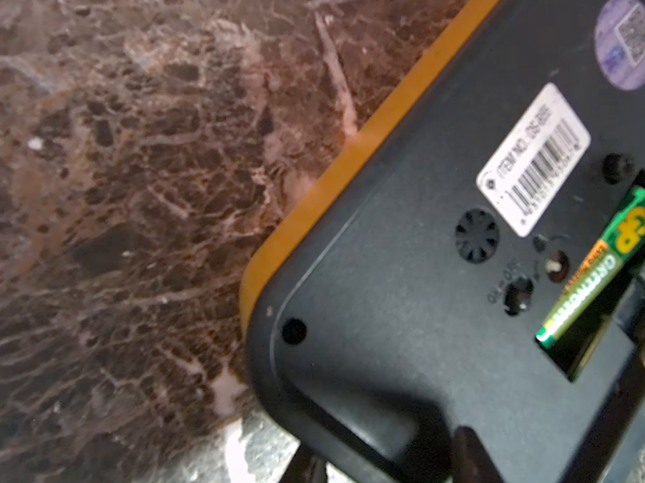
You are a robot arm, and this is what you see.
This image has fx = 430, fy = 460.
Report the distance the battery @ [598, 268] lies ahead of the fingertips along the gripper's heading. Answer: That'd be 2.8 cm.
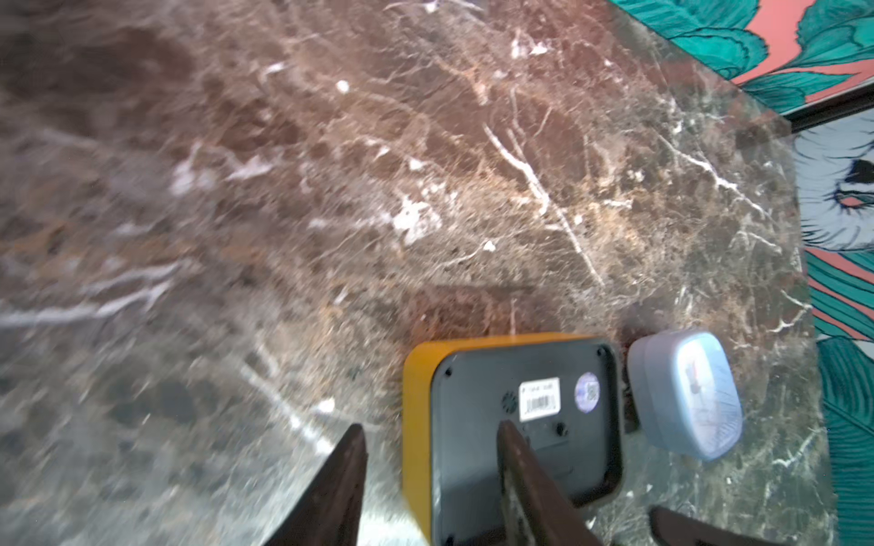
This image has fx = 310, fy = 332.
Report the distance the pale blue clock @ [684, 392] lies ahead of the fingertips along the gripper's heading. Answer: That'd be 10.9 cm.
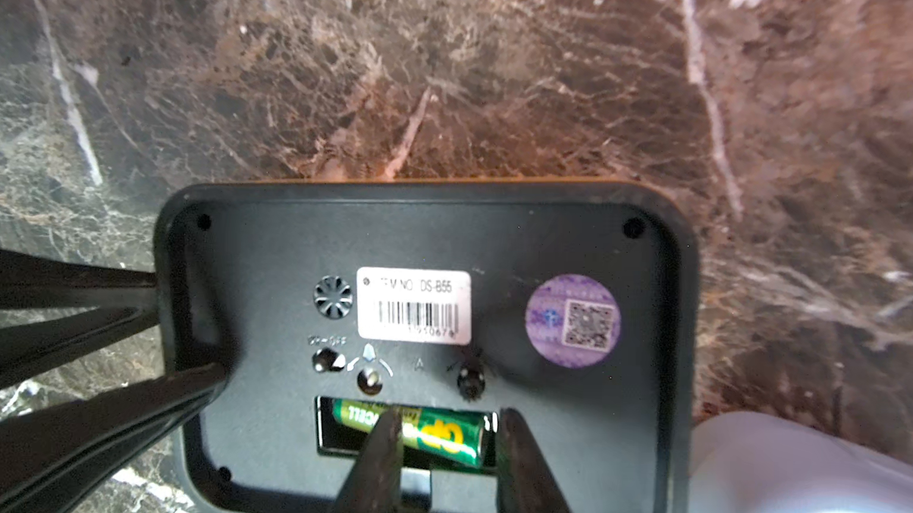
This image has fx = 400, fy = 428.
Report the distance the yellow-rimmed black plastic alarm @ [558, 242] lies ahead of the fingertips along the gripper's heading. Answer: That'd be 2.4 cm.
